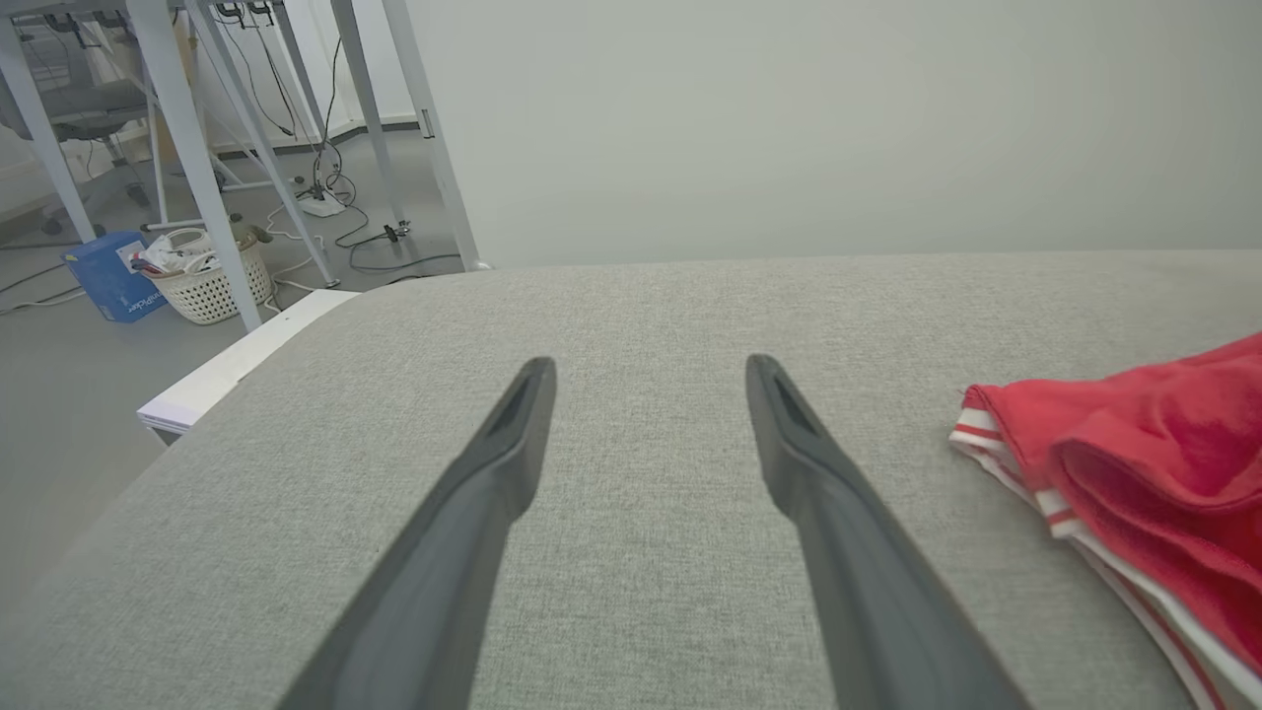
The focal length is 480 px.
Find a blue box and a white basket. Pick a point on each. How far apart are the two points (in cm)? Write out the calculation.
Blue box: at (105, 276), depth ≈ 119.1 cm
White basket: at (208, 276), depth ≈ 112.6 cm
Offset across the image ≈ 36.1 cm
Depth offset = 119.1 − 112.6 = 6.5 cm
Distance = √(offset across the image² + depth offset²) = √(36.1² + 6.5²) = 36.7 cm
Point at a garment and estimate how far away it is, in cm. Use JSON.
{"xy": [1135, 464], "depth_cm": 14.0}
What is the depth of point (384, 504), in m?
0.227
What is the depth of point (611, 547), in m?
0.197
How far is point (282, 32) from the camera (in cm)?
180.4
